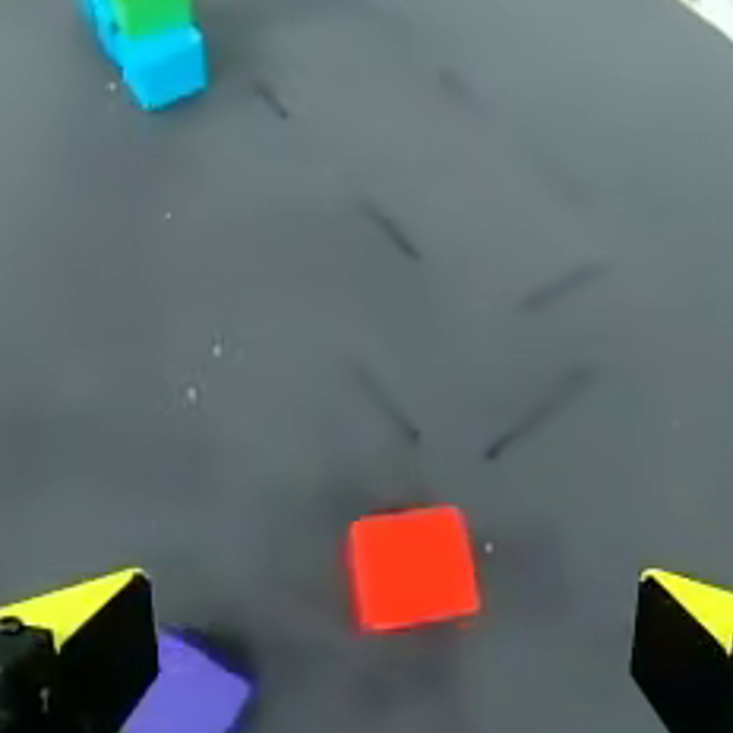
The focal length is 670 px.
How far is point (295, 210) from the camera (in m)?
0.254
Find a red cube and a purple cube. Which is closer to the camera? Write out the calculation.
Red cube: at (409, 557), depth ≈ 16.9 cm
Purple cube: at (191, 709), depth ≈ 14.1 cm
Comparison: 14.1 < 16.9
Closer: purple cube
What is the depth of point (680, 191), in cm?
29.3
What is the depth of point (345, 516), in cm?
20.2
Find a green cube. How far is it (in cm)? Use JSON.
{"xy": [156, 7], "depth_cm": 23.6}
